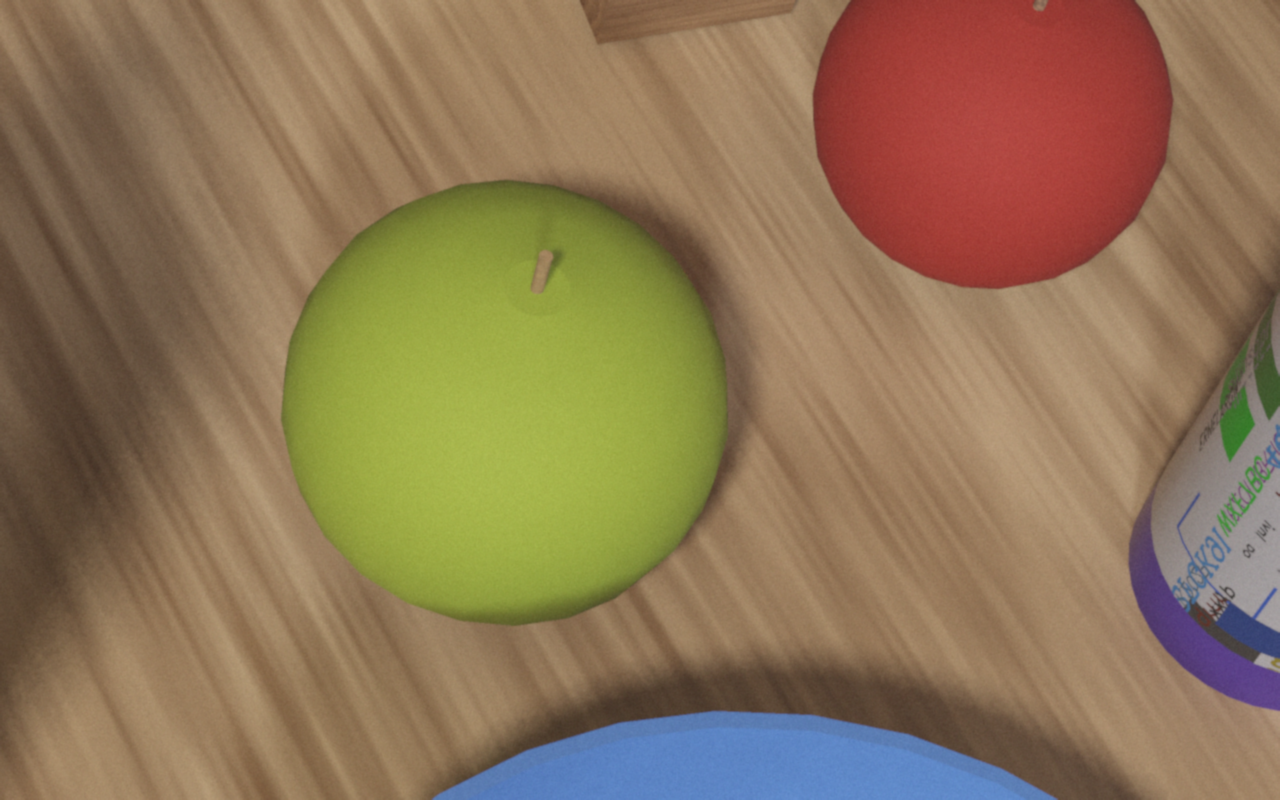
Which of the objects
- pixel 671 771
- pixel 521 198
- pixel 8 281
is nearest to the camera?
pixel 671 771

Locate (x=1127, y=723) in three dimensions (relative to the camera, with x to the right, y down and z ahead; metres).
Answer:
(0.097, 0.065, 0.611)

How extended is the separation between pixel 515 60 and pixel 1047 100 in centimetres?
12.7

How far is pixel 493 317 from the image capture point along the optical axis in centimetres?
54.2

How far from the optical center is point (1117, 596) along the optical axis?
626mm

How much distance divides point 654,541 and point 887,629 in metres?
0.07

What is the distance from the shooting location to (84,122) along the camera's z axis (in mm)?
643

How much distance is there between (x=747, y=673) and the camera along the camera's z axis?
60.1 centimetres

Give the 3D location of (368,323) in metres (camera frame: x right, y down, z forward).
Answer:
(-0.049, -0.014, 0.547)

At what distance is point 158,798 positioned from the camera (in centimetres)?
56.5

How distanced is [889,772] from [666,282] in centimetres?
9.9

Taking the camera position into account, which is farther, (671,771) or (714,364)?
(714,364)

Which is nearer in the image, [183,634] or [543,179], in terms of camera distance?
[183,634]

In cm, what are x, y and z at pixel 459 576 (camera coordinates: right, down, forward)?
(-3.2, 3.2, 55.1)

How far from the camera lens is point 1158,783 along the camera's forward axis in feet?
1.99

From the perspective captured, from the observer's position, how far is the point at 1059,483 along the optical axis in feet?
2.10

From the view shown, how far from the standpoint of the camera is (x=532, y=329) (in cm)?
54.2

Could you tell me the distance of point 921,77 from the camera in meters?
0.61

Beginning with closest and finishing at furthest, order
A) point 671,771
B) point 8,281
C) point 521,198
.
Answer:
point 671,771
point 521,198
point 8,281

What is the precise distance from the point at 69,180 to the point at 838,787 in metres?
0.21

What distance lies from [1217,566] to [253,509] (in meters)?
0.19

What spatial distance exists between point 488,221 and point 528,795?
107 mm
